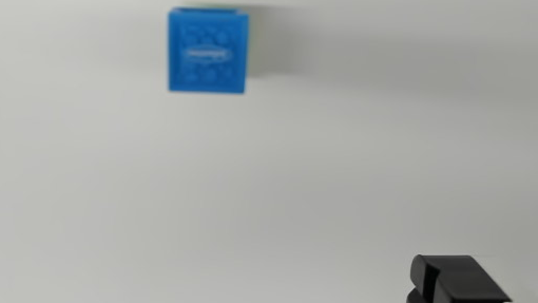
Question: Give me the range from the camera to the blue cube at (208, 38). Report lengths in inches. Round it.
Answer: 14in, roughly.

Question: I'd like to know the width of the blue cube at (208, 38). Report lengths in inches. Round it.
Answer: Roughly 2in.

